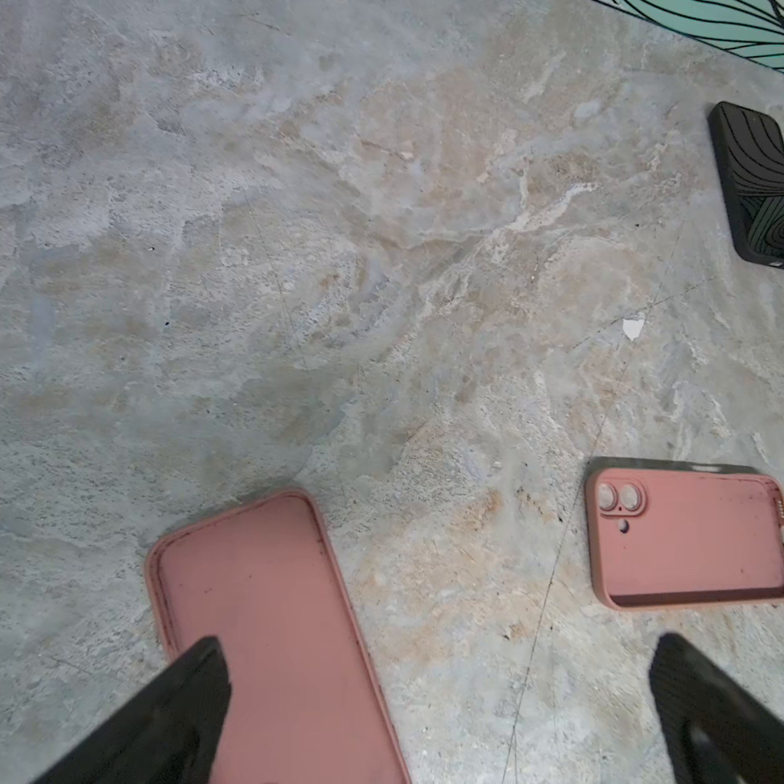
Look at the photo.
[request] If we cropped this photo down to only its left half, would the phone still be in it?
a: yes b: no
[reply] b
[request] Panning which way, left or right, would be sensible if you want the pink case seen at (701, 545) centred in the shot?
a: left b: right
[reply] b
